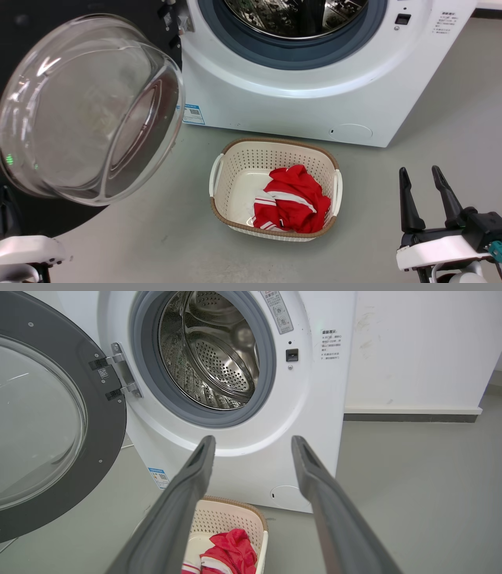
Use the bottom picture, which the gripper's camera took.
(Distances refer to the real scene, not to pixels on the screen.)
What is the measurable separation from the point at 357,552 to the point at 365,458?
0.843 m

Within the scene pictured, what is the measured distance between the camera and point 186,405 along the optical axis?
1.795 feet

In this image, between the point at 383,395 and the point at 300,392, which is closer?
the point at 300,392

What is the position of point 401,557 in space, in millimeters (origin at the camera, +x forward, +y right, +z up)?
(466, 387, -320)

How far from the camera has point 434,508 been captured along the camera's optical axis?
1.817 ft

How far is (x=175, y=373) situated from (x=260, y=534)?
51.2 cm

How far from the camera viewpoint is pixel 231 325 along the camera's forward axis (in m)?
0.713

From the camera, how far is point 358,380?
88.5cm

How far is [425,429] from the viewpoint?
0.849m

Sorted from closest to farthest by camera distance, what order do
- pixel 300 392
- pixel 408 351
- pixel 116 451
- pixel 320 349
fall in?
1. pixel 320 349
2. pixel 300 392
3. pixel 116 451
4. pixel 408 351

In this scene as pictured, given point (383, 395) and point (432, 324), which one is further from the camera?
point (383, 395)

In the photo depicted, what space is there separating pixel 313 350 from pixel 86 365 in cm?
46.9

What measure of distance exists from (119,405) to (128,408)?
0.070 meters

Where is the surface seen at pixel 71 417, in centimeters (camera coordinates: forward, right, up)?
(40.7, -38.0, 2.8)

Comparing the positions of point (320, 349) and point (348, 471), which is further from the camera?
point (348, 471)

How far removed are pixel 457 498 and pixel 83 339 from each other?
1086 millimetres

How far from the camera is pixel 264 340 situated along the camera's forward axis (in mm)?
361

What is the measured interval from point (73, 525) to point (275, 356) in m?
0.927

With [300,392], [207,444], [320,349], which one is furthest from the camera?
[300,392]

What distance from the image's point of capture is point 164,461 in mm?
631

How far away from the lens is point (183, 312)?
71.2cm

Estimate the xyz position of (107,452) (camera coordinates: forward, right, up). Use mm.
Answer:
(477, -353, -55)

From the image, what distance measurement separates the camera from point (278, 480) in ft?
1.749
